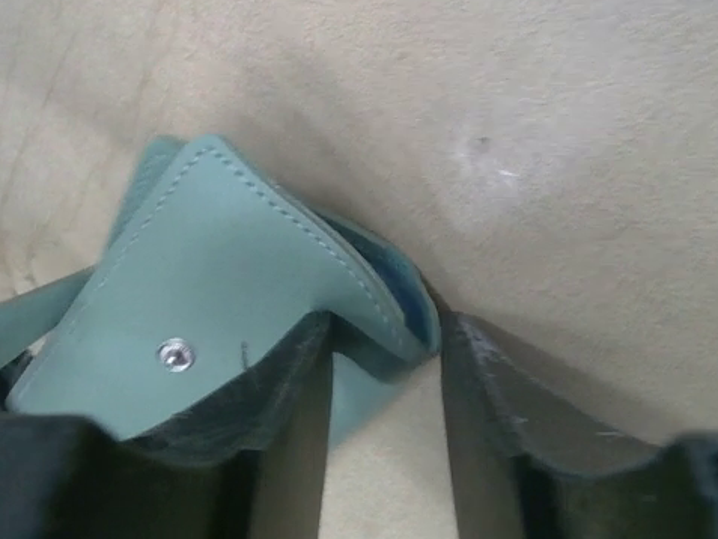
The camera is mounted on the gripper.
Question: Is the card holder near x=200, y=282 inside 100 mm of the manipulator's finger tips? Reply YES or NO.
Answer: YES

